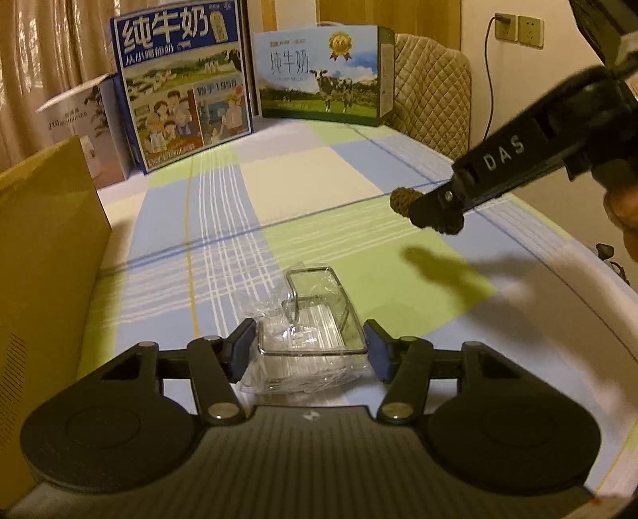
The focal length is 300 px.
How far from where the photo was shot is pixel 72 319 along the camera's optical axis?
0.181 metres

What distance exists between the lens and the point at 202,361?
8.4 cm

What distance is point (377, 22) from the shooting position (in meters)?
0.596

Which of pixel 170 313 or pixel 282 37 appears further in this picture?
pixel 282 37

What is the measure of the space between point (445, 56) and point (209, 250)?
854mm

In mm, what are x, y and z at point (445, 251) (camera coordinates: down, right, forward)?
(-1, 122, 250)

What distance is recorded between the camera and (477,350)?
0.274 feet

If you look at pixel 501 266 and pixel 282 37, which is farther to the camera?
pixel 282 37

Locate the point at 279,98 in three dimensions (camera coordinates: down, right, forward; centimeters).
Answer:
(-33.6, -6.8, 58.5)

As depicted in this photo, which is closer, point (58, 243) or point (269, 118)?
point (58, 243)

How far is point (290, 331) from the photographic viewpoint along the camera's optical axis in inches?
6.18

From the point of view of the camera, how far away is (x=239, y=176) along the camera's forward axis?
39.3cm

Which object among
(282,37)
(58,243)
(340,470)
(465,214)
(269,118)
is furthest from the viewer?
(269,118)

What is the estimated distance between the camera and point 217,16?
1.195 feet

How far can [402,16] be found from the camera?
601 mm

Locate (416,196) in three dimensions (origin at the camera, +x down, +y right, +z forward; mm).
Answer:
(-39, 72, 193)

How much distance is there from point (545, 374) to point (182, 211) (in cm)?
39.3

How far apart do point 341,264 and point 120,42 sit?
44.9 centimetres

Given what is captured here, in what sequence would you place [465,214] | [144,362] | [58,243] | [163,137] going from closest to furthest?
[144,362], [58,243], [465,214], [163,137]

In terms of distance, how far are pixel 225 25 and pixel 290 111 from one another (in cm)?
24.8

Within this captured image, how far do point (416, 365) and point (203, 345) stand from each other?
71 millimetres

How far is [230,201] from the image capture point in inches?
13.41

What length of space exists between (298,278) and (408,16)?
840 mm
